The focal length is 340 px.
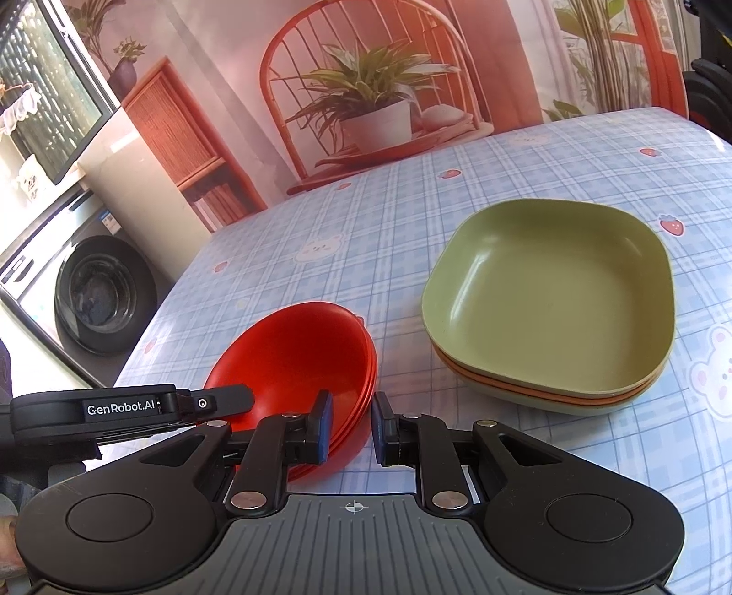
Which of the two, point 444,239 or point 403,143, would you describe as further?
point 403,143

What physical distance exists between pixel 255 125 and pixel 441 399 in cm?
68.3

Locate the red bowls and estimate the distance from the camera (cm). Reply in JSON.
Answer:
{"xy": [293, 362], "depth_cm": 21.7}

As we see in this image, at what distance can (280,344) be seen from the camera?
218 millimetres

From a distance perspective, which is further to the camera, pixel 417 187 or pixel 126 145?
pixel 126 145

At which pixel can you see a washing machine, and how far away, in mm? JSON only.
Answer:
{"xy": [92, 293], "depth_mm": 1103}

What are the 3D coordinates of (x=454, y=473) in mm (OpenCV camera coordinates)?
(21, 32, 64)

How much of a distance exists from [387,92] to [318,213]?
0.312 metres

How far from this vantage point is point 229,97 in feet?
1.903

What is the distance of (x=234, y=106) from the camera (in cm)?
59.6

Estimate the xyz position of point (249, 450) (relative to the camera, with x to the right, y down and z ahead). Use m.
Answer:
(-0.024, 0.031, 0.075)

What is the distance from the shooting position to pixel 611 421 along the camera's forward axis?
13.6 centimetres

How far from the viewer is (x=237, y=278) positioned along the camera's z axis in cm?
45.2

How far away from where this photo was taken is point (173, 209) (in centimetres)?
119.0

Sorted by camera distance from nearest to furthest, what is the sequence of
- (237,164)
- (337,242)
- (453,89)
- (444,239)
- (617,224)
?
(617,224) < (444,239) < (337,242) < (453,89) < (237,164)

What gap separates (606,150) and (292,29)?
566 mm

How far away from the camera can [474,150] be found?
0.424 m

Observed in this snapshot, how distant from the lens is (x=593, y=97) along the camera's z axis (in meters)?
0.455

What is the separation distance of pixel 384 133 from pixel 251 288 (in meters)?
0.435
